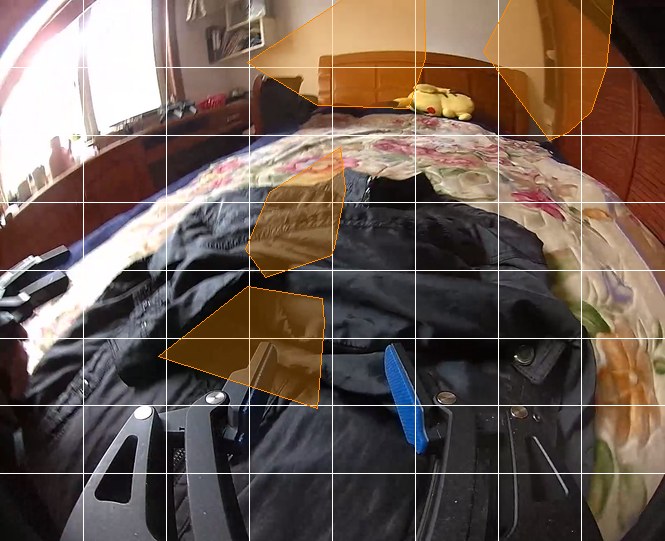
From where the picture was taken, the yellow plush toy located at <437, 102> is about 107 centimetres away.
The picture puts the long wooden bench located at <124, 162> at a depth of 80 centimetres.
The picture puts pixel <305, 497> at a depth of 9 centimetres.
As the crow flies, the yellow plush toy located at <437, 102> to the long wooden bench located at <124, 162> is 161 centimetres.
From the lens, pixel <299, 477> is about 10 centimetres away.
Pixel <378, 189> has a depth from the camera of 33 centimetres.
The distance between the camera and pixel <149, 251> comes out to 34 centimetres.
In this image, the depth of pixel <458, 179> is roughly 46 centimetres.
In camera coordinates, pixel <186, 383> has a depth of 16 centimetres.
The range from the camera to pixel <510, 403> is 11 centimetres.
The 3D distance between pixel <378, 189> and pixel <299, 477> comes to 33 centimetres.
